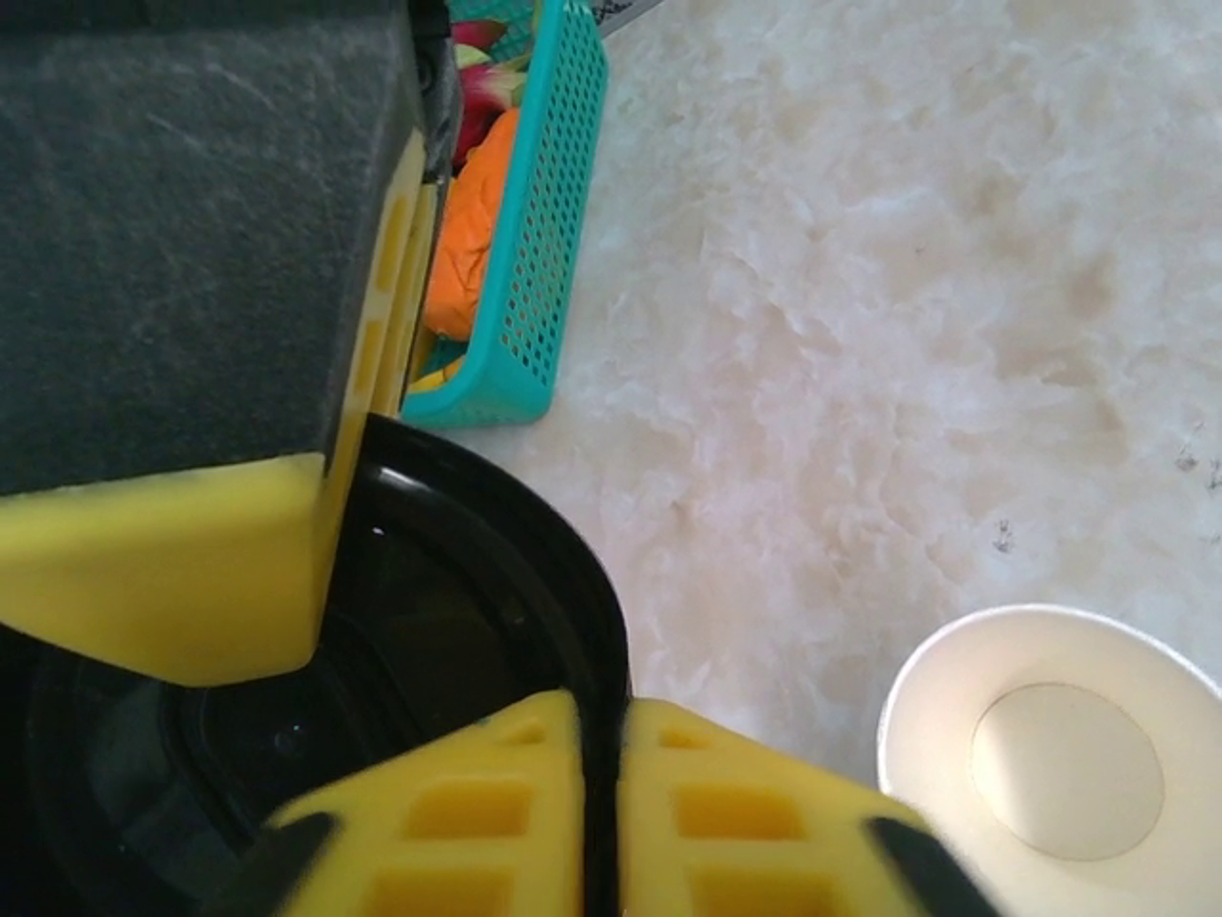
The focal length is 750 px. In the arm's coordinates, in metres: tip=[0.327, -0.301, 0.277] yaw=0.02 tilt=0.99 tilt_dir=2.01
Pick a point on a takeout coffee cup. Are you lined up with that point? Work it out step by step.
Takeout coffee cup: pixel (1051, 736)
Going straight down, the gripper lands at: (898, 770)
Gap right in the picture: about 0.039 m
Gap up in the picture: about 0.013 m
Picture right, in the arm's axes = (cos(yaw), sin(yaw)) = (cos(0.02), sin(0.02)) = (1.000, 0.020)
Picture up, in the arm's axes = (-sin(yaw), cos(yaw)) = (-0.020, 1.000)
Move = gap right * picture right + gap up * picture up = 0.039 * (1.000, 0.020) + 0.013 * (-0.020, 1.000) = (0.039, 0.014) m
New position = tip + move = (0.327, -0.301) + (0.039, 0.014) = (0.366, -0.287) m
Length of the move = sqrt(0.039^2 + 0.014^2) = 0.041 m
Lined up (within 0.02 m)? 0.041 >= 0.02, so no
